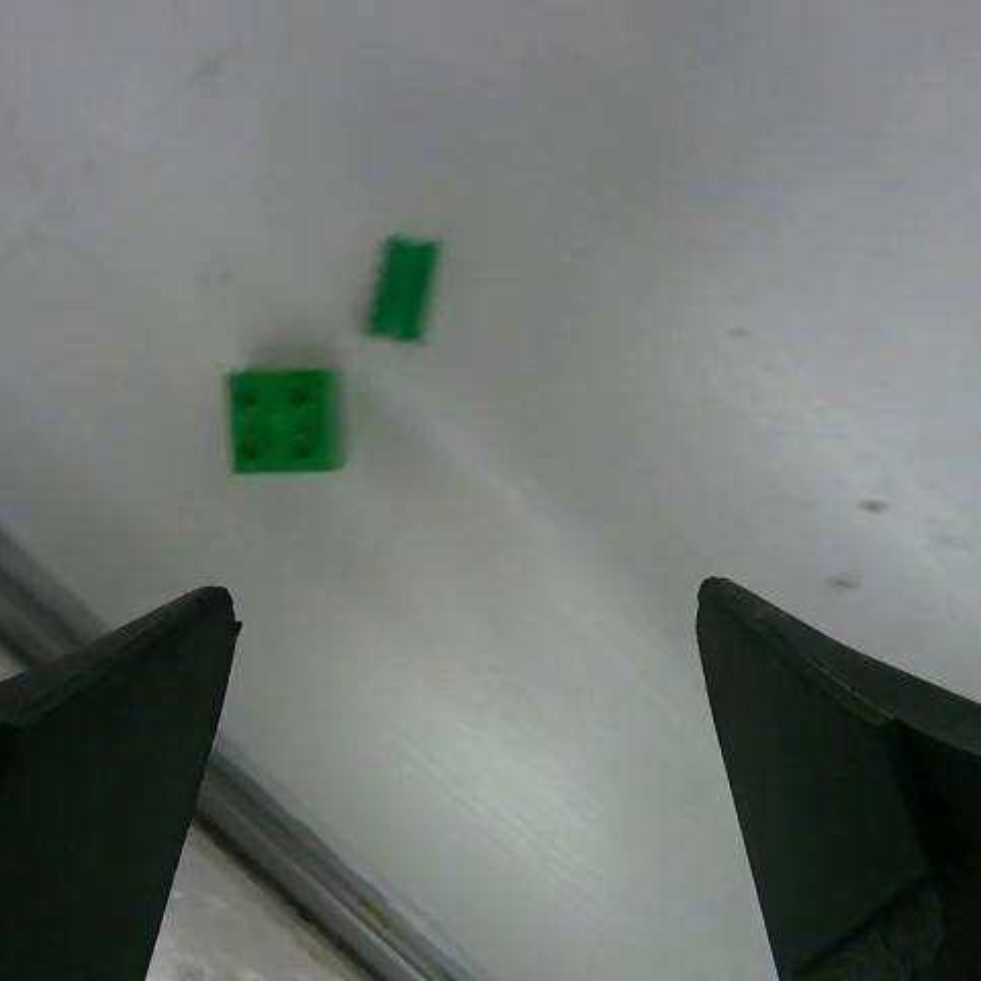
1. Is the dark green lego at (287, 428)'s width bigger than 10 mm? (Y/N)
Y
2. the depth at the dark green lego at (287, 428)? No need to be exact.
It's 0.25 m away.
